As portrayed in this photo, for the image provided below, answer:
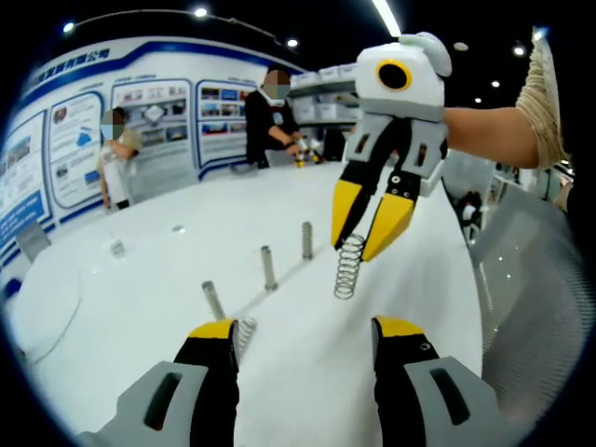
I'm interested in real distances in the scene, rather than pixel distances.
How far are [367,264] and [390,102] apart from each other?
22.1cm

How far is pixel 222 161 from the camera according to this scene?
7.294ft

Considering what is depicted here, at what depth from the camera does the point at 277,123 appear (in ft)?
4.42

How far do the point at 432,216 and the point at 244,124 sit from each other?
256.7cm

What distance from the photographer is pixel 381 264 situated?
0.910 feet

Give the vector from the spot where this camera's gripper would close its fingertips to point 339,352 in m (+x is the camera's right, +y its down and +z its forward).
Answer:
(0.031, 0.055, 0.037)

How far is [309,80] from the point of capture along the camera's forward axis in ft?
7.01

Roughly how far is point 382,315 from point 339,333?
0.05m

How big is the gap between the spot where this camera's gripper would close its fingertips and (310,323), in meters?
0.08

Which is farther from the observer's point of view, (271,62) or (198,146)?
(271,62)

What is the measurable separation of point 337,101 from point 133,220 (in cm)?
386.7

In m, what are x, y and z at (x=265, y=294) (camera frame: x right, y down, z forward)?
(-0.043, 0.081, 0.228)

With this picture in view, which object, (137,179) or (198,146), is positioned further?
(198,146)

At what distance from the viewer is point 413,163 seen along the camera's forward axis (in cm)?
11.9

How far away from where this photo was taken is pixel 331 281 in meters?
0.25

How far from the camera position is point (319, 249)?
0.33 m

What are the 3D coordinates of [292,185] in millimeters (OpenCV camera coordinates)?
(-35, -172, 785)

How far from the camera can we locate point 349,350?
15.3 cm

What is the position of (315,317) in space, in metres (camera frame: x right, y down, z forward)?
(0.015, 0.095, 0.195)

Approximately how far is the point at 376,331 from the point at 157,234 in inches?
19.56

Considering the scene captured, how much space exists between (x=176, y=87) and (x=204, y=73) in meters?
0.41

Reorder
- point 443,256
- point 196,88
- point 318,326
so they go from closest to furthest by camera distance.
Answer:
point 318,326 → point 443,256 → point 196,88

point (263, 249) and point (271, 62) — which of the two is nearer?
point (263, 249)

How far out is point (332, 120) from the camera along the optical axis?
7.205ft

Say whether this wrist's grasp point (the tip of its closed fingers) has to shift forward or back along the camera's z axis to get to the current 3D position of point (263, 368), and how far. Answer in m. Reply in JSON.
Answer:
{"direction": "forward", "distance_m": 0.023}

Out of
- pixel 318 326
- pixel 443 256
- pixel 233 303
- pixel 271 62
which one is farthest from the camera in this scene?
pixel 271 62

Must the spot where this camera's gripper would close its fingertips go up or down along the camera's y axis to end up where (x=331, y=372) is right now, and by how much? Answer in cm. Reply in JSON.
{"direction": "down", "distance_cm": 6.4}
